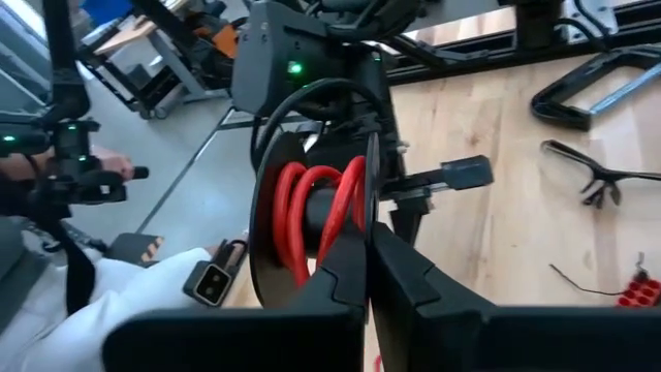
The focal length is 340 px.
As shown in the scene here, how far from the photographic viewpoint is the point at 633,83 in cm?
37.5

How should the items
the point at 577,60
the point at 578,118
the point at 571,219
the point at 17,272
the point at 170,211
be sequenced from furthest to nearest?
the point at 170,211
the point at 17,272
the point at 577,60
the point at 578,118
the point at 571,219

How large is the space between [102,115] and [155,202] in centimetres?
276.4

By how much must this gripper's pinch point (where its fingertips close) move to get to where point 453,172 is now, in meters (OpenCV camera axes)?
(0.078, -0.026, 0.128)

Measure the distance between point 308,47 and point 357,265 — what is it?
0.199m

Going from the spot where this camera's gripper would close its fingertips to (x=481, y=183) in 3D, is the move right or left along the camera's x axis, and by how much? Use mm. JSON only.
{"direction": "right", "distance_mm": 96}

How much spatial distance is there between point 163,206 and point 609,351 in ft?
8.170

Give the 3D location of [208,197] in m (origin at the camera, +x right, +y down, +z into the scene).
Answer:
(-0.751, 0.094, 2.074)

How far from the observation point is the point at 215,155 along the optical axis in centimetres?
237.9

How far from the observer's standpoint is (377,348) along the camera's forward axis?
1.067 ft

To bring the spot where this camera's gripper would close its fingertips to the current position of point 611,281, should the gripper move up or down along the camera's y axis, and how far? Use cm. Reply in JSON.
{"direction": "down", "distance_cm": 6.4}

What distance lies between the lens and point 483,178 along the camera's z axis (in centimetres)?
23.1

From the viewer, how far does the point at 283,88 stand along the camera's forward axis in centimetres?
22.7

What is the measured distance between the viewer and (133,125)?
3.573 m

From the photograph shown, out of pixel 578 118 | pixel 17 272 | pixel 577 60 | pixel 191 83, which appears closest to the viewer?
pixel 578 118

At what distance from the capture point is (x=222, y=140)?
2486 millimetres

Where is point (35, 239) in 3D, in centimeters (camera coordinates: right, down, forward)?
(-64.6, 12.5, 73.0)

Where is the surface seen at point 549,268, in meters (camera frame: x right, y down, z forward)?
(0.203, 0.078, 0.304)

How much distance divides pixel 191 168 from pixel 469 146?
7.518 ft

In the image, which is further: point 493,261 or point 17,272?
point 17,272

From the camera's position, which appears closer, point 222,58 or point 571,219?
point 571,219

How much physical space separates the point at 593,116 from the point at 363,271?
431 millimetres

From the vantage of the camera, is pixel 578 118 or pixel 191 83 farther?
pixel 191 83

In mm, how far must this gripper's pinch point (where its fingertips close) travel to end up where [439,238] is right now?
290

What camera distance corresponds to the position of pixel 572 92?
0.413 meters

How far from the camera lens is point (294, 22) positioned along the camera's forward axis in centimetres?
23.0

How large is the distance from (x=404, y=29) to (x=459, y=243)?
0.223m
